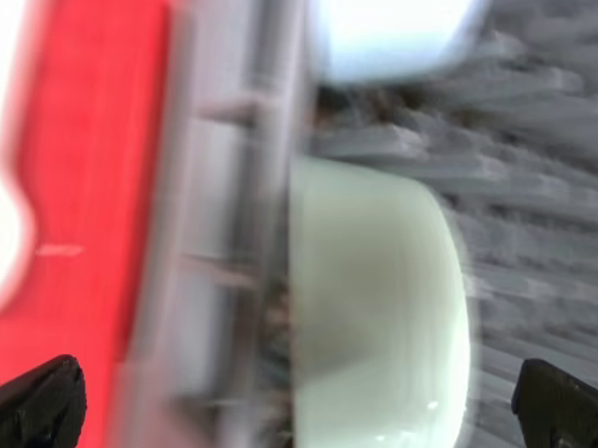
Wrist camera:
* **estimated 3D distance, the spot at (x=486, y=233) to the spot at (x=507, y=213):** 31 mm
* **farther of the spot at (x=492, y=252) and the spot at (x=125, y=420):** the spot at (x=492, y=252)
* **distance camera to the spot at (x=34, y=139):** 172 mm
